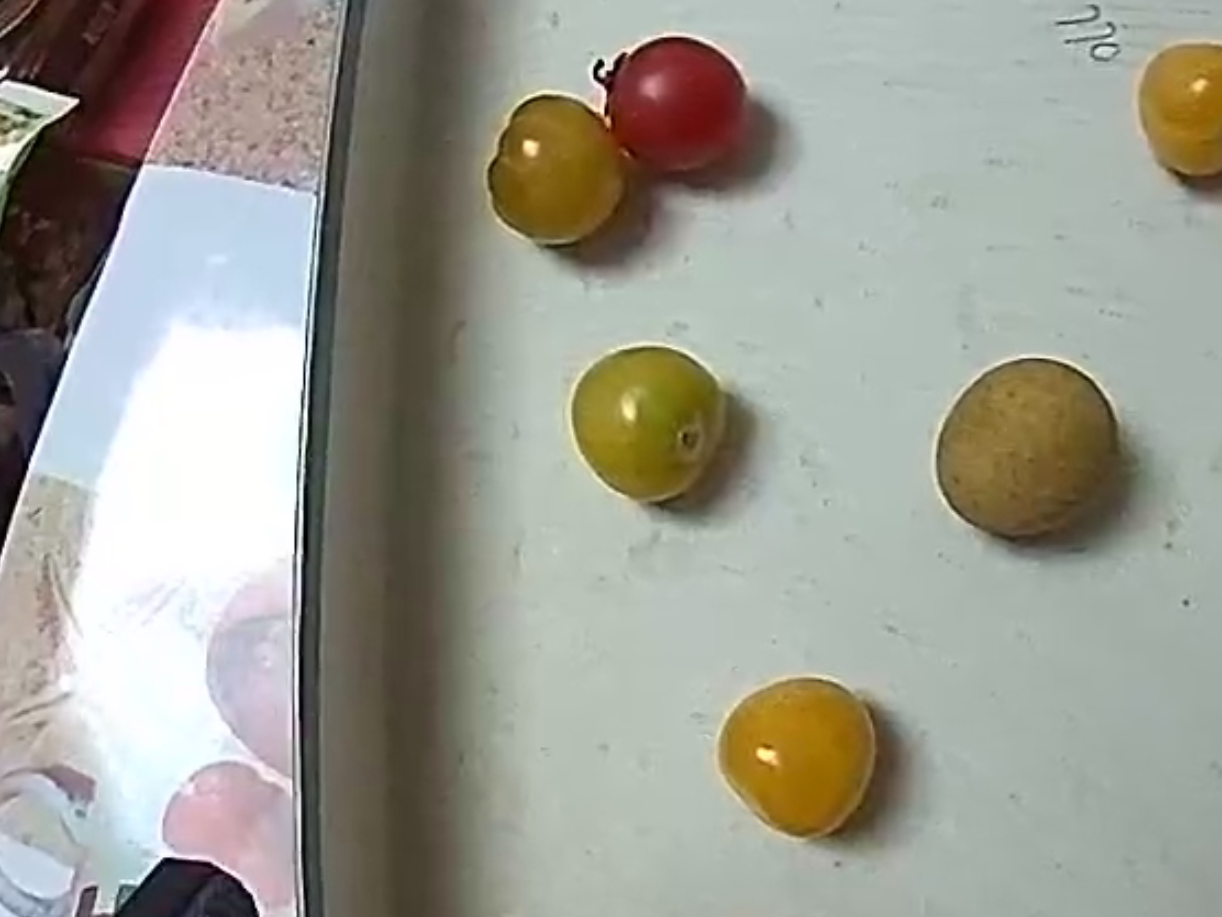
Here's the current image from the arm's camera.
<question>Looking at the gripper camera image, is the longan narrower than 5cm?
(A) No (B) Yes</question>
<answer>B</answer>
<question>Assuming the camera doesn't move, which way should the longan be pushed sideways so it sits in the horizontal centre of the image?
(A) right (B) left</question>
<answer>B</answer>
